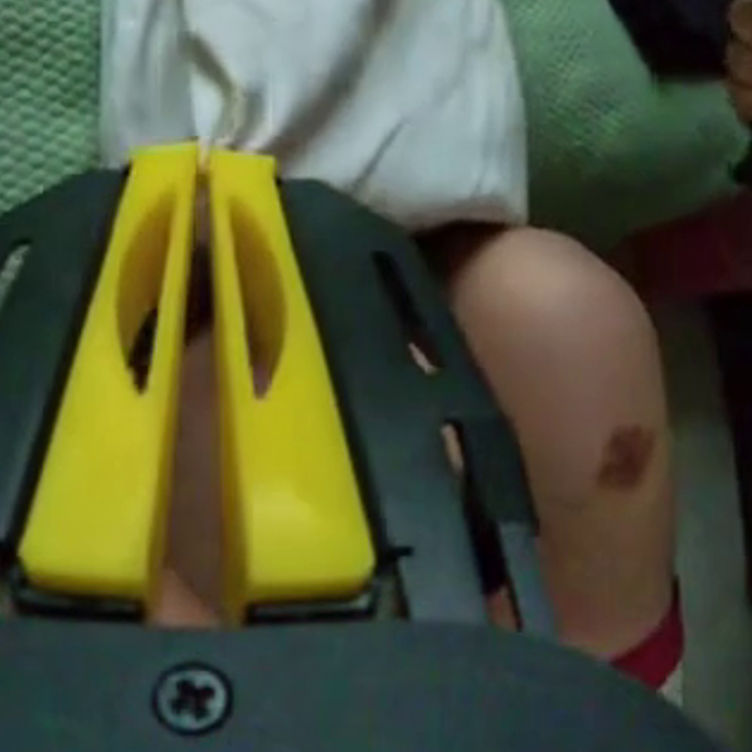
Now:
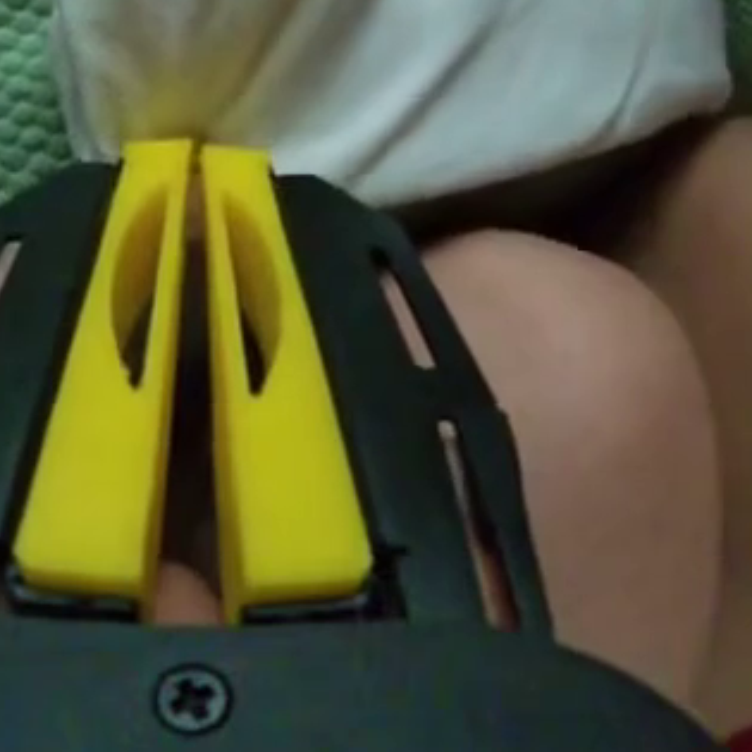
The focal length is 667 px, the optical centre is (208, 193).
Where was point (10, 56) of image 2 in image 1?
[63, 136]
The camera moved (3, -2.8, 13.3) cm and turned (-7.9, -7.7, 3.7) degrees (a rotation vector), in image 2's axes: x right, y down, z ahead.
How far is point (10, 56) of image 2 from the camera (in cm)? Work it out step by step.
In image 1: (63, 136)
Lens distortion: small
With the camera's turn undone = (63, 136) rotated by (7.9, 7.7, -3.7) degrees = (146, 50)
Disparity in x = 146 − 10 = 136 px
Pixels from centre = 146 − 208 = -62 px
Depth = (focal length × move right − pixels from centre × move ahead) / disparity = (667 × 3 − (-62) × 13.3) / 136 = (2001 − (-824.6)) / 136 = 2825.6 / 136 = 20.8 cm
